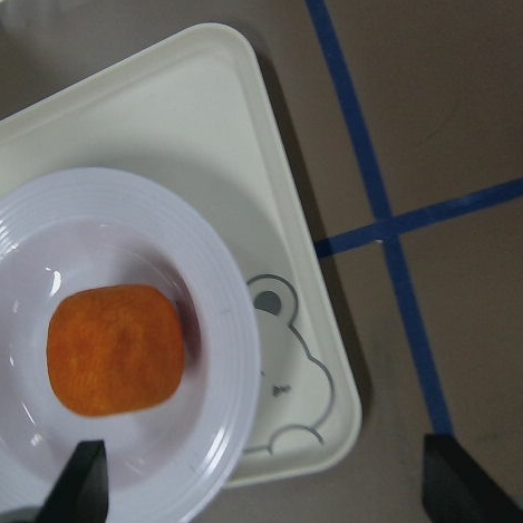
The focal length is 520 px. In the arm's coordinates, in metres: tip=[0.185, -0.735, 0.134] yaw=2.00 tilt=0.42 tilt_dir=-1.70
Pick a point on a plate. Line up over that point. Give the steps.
Plate: at (78, 229)
Spot straight below the gripper: (334, 390)
Error right in the picture ~ -0.147 m
Error up in the picture ~ 0.096 m
Picture right, in the arm's axes = (cos(yaw), sin(yaw)) = (cos(2.00), sin(2.00)) = (-0.416, 0.909)
Picture up, in the arm's axes = (-sin(yaw), cos(yaw)) = (-0.909, -0.416)
Move = error right * picture right + error up * picture up = -0.147 * (-0.416, 0.909) + 0.096 * (-0.909, -0.416) = (-0.026, -0.174) m
New position = tip + move = (0.185, -0.735) + (-0.026, -0.174) = (0.159, -0.909) m
Distance to move = sqrt((-0.026)**2 + (-0.174)**2) = 0.176 m
Already lined up (within 0.02 m)? 0.176 >= 0.02, so no
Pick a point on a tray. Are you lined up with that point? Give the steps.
Tray: at (180, 114)
Spot straight below the gripper: (334, 390)
Error right in the picture ~ -0.086 m
Error up in the picture ~ 0.167 m
Picture right, in the arm's axes = (cos(yaw), sin(yaw)) = (cos(2.00), sin(2.00)) = (-0.416, 0.909)
Picture up, in the arm's axes = (-sin(yaw), cos(yaw)) = (-0.909, -0.416)
Move = error right * picture right + error up * picture up = -0.086 * (-0.416, 0.909) + 0.167 * (-0.909, -0.416) = (-0.116, -0.148) m
New position = tip + move = (0.185, -0.735) + (-0.116, -0.148) = (0.069, -0.883) m
Distance to move = sqrt((-0.116)**2 + (-0.148)**2) = 0.188 m
Lined up (within 0.02 m)? 0.188 >= 0.02, so no
